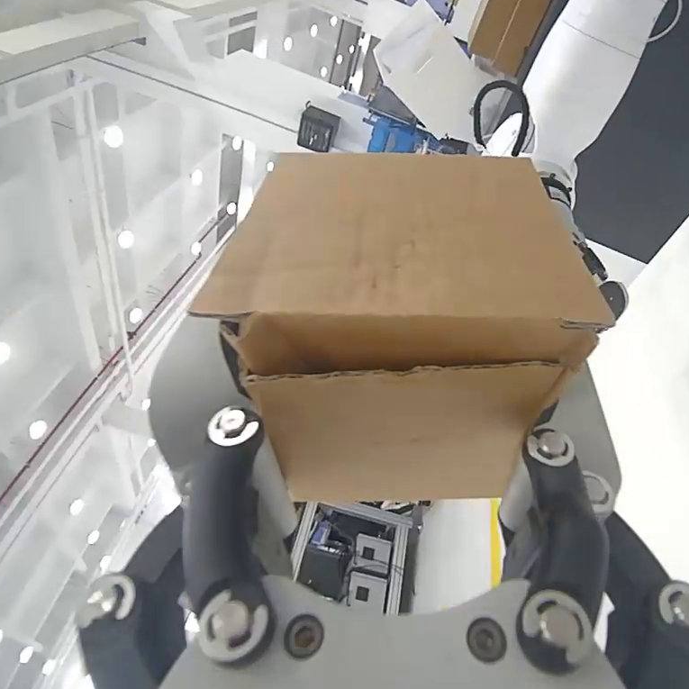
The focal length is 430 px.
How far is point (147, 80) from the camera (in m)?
5.721
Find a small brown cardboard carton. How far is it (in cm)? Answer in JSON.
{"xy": [403, 310], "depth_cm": 8.3}
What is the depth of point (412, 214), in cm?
10.8
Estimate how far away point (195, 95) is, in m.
6.069
